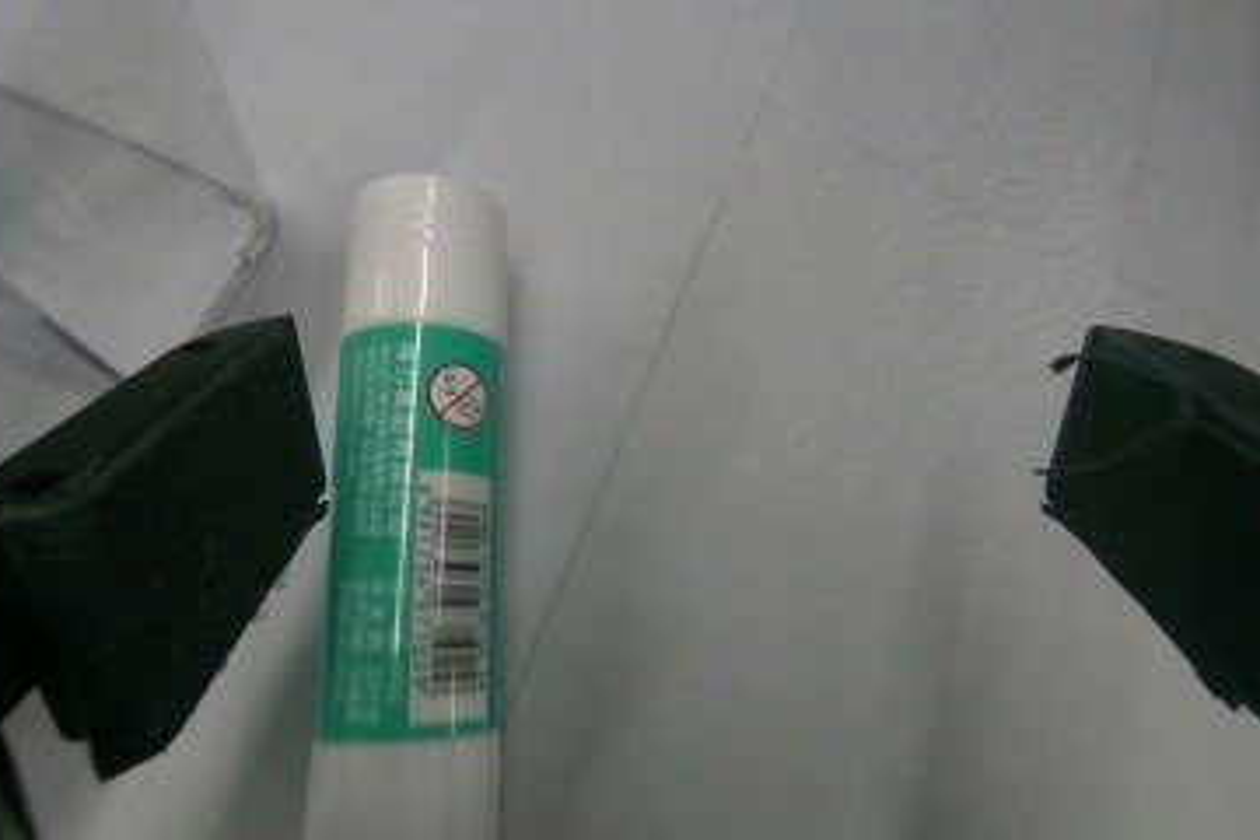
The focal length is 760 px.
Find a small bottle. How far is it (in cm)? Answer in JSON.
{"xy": [404, 775], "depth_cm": 9.3}
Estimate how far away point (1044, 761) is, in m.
0.14
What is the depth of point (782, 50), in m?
0.17
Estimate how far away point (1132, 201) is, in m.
0.18
